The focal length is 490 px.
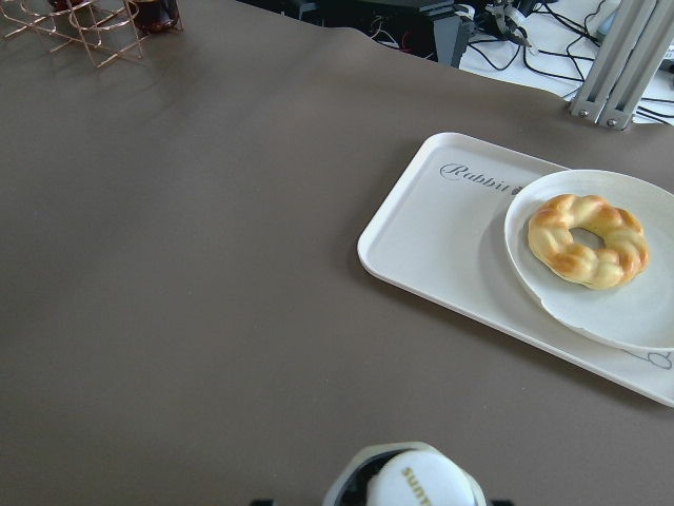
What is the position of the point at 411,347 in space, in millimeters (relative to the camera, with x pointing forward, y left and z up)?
(401, -60, -79)

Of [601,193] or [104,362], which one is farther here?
[601,193]

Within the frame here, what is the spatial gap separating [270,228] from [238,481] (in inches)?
9.13

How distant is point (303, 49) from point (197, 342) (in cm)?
46.3

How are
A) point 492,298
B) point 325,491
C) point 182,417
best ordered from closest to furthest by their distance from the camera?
point 325,491
point 182,417
point 492,298

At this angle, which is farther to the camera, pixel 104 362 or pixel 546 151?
pixel 546 151

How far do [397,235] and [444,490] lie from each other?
34.0cm

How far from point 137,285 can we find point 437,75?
0.460 m

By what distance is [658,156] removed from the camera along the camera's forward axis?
1.795 feet

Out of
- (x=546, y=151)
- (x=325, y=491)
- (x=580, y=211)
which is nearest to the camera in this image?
(x=325, y=491)

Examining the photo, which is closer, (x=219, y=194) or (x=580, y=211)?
(x=580, y=211)

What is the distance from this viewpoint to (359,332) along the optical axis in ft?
1.343

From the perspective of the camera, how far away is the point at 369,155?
21.59 inches

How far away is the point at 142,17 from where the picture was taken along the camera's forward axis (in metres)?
0.692

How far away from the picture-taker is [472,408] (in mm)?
370

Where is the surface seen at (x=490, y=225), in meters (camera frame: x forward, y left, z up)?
(0.483, -0.150, 0.026)

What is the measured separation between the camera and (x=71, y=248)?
46.4 cm

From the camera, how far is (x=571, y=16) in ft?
3.172

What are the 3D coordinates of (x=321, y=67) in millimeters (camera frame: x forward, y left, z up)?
(656, 22, 247)

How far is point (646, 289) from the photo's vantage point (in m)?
0.431

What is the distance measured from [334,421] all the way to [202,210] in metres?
0.253

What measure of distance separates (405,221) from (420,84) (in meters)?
0.242

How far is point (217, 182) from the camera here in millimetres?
520
